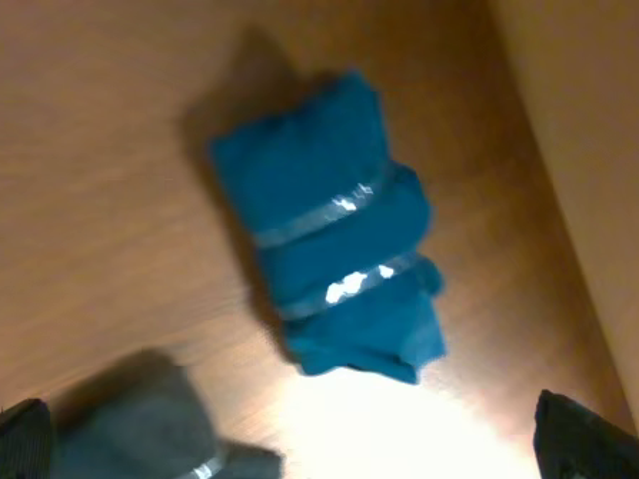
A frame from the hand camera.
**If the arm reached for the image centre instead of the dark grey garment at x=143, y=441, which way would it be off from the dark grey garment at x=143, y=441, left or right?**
right

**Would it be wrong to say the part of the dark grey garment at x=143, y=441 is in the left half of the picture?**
no

